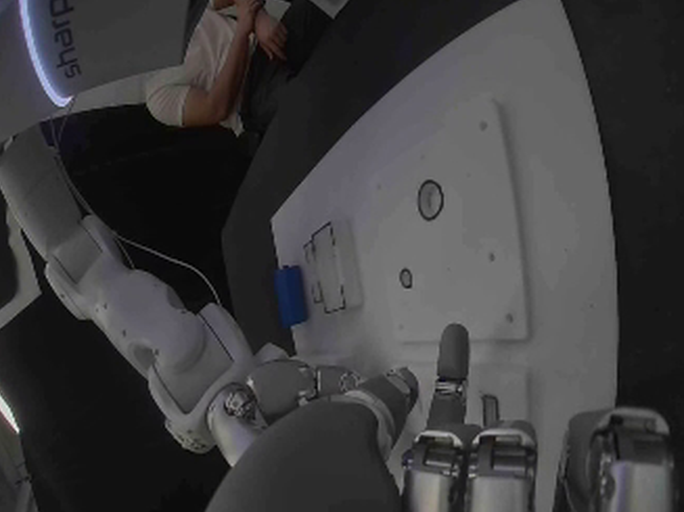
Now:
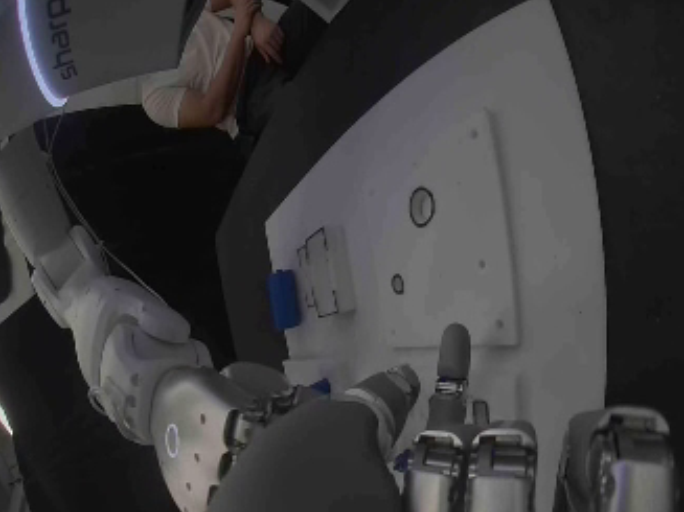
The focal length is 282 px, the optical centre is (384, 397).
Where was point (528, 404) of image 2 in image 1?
[539, 399]
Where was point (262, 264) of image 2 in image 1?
[268, 260]
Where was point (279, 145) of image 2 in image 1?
[284, 140]
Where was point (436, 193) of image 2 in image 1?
[444, 185]
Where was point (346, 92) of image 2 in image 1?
[352, 86]
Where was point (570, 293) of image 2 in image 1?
[580, 287]
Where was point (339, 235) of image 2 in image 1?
[347, 229]
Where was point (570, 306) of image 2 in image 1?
[580, 299]
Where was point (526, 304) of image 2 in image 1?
[536, 297]
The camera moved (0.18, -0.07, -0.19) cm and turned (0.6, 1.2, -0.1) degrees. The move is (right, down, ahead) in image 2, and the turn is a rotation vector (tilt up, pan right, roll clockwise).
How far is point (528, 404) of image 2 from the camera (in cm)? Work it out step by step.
Match in image 1: (539, 399)
Lens distortion: too large to triangulate
Depth ≈ 16.4 cm
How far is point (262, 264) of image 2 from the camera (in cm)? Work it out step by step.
Match in image 1: (268, 260)
Lens distortion: too large to triangulate
Depth ≈ 39.5 cm
